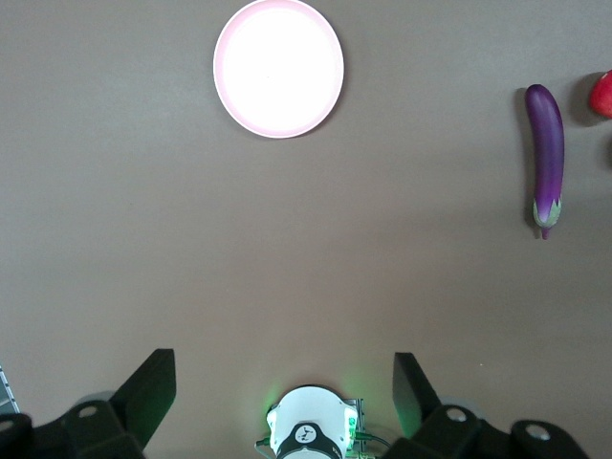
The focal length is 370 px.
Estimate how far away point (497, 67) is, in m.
0.57
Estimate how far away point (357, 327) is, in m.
0.71
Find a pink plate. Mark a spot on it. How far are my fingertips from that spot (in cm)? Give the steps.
Where the fingertips would meet: at (285, 373), depth ~ 16.4 cm
Pink plate: at (279, 64), depth ~ 57.0 cm
Ahead = object depth - fingertip depth = 57.0 - 16.4 = 40.6 cm
Right of the fingertips ~ -3.5 cm
Down from the fingertips ~ -32.3 cm
Distance = sqrt(ahead**2 + right**2 + down**2) = sqrt(40.6**2 + (-3.5)**2 + (-32.3)**2) = 52.0 cm
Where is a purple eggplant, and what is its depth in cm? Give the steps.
Pixel: (542, 109)
Edge pixels: (542, 86), (552, 226)
Span in the image = sqrt((552 - 542)**2 + (226 - 86)**2) = 140 px
True span ~ 22.1 cm
Depth = focal length * true span / span in the image = 370 * 22.1 / 140 = 58.4 cm
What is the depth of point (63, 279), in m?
0.71
